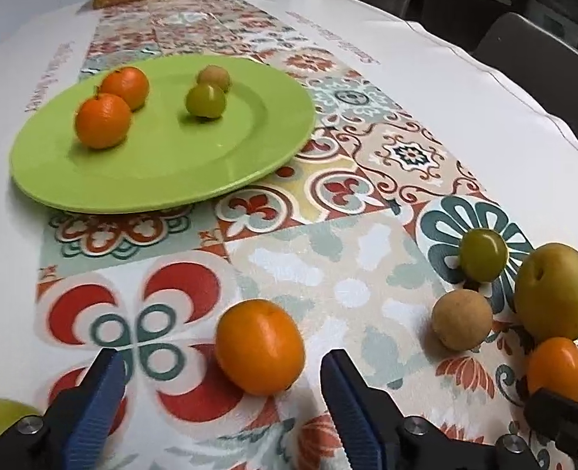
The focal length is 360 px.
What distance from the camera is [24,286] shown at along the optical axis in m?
0.146

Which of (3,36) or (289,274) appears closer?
(289,274)

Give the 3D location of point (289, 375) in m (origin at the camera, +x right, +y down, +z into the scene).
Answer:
(0.001, 0.048, 0.118)

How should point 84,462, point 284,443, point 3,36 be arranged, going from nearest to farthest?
point 84,462, point 284,443, point 3,36

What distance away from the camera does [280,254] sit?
0.578 feet

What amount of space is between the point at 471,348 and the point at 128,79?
27.8 centimetres

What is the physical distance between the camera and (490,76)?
1.469 feet

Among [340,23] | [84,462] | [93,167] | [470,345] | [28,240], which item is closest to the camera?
[84,462]

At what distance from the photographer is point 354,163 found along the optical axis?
0.236m

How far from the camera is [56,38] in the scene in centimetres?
48.2

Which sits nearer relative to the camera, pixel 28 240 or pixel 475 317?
pixel 475 317

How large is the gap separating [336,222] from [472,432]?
126 mm

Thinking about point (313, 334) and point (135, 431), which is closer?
point (135, 431)

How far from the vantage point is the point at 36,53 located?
1.402 feet

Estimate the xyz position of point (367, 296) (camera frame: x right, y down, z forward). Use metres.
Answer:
(0.037, 0.028, 0.165)

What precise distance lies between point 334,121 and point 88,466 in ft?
0.880

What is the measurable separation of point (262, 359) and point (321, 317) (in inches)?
1.82

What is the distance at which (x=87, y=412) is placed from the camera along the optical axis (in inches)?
2.88

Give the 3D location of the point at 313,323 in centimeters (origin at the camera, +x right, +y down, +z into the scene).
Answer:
(1.1, 3.8, 15.3)

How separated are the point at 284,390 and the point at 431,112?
0.291 metres

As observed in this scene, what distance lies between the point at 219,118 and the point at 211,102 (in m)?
0.017

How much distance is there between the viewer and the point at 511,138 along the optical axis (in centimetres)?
31.0

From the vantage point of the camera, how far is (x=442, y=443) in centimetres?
7.0
